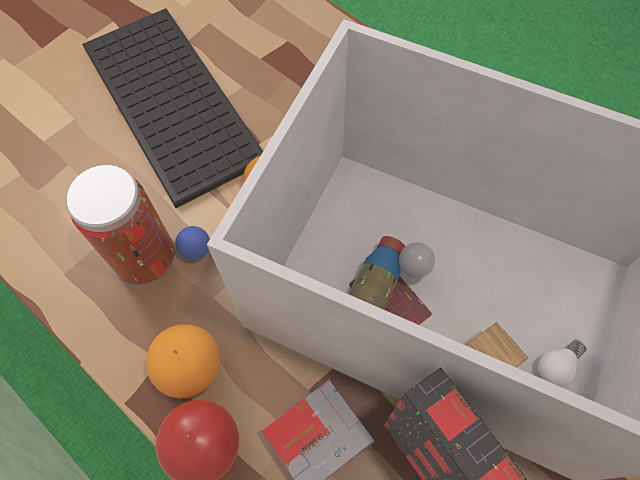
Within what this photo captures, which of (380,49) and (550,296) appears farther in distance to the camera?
(550,296)

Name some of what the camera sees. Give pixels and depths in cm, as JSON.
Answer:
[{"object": "box", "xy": [318, 435], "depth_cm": 57.7}, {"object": "jar", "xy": [120, 223], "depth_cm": 55.6}]

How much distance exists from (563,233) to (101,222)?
504mm

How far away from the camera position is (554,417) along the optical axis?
44.0cm

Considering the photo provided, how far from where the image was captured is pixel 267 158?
1.605 feet

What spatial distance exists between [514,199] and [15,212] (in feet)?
1.964

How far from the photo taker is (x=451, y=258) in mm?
685

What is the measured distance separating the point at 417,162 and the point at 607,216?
0.212 m

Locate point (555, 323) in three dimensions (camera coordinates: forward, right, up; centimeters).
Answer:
(65.0, 26.2, -9.3)

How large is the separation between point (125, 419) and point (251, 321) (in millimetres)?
1051

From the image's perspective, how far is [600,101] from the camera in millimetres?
1914

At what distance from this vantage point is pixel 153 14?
0.839m

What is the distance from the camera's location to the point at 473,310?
2.157 ft

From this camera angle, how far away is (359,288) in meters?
0.627

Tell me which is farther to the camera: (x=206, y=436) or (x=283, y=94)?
(x=283, y=94)

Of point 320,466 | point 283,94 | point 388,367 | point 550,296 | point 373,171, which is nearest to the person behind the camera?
point 388,367

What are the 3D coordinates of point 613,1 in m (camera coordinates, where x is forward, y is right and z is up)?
(2.103, 1.056, 0.858)

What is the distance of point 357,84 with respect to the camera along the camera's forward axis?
613mm
